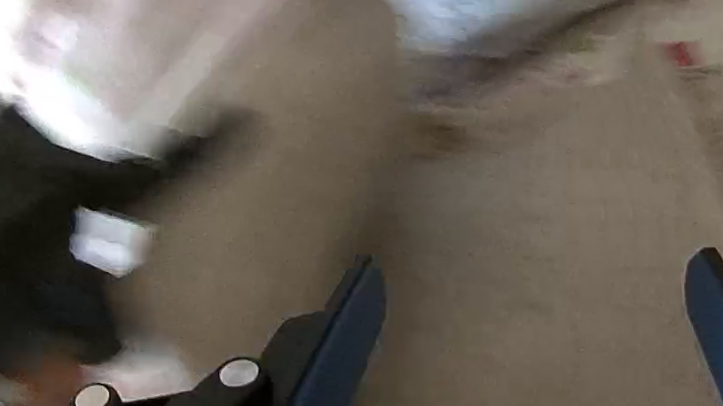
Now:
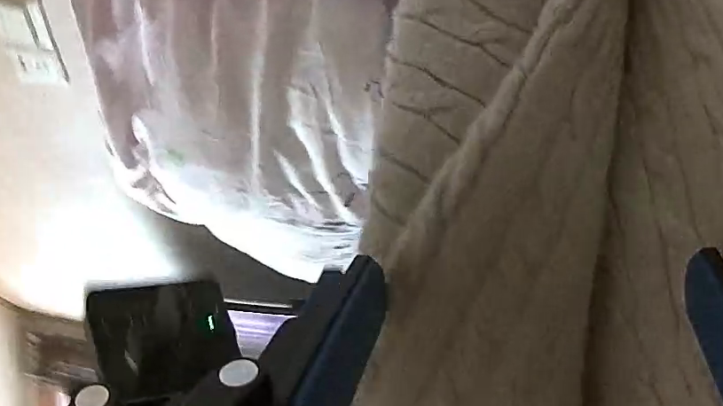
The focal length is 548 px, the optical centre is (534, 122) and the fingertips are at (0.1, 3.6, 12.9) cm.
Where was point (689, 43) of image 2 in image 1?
[653, 165]
